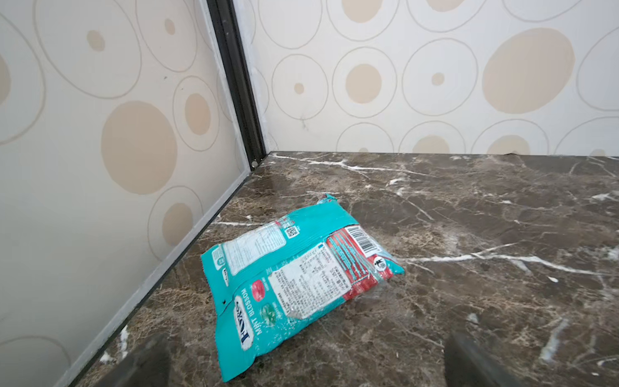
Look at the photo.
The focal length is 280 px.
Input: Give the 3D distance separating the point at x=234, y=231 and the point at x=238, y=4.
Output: 35.1 centimetres
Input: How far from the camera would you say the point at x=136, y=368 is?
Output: 7.6 centimetres
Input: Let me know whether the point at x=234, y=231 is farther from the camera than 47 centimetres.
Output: No
